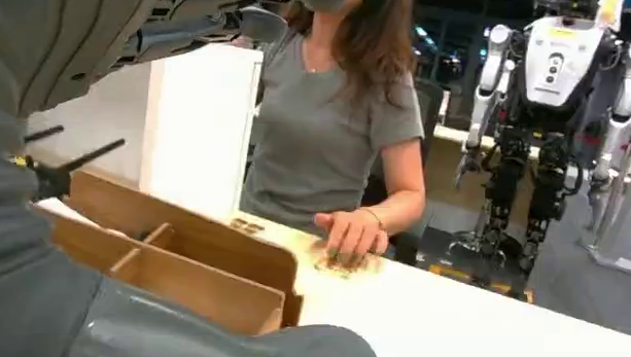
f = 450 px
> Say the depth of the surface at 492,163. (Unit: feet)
approx. 6.6 feet
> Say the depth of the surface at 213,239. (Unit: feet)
approx. 0.9 feet
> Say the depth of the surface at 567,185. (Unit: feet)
approx. 6.1 feet
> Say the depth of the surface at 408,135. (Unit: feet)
approx. 2.5 feet
